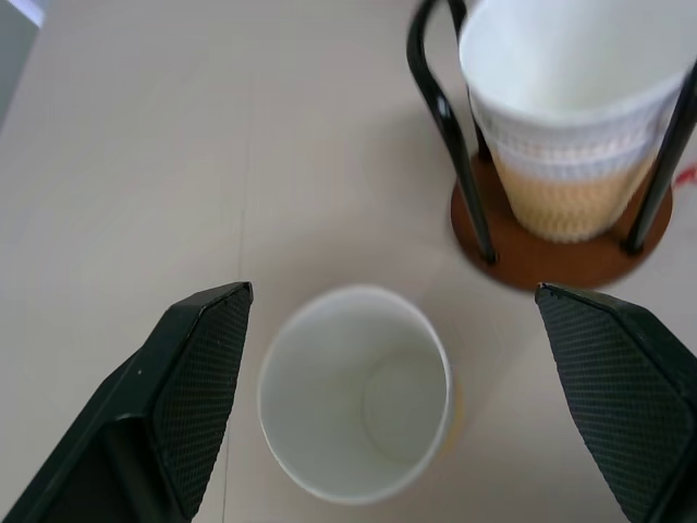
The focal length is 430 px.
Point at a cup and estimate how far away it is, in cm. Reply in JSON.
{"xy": [354, 393], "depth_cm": 21.9}
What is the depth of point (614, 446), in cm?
7.4
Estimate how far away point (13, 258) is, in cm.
41.9
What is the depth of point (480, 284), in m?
0.230
